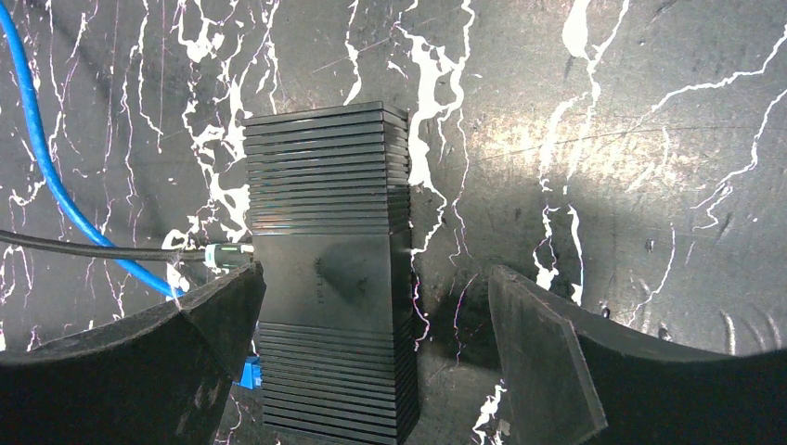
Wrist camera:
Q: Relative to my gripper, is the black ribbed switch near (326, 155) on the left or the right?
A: left
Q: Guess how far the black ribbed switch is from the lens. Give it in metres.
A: 0.159 m
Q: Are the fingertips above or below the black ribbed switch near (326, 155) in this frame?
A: below
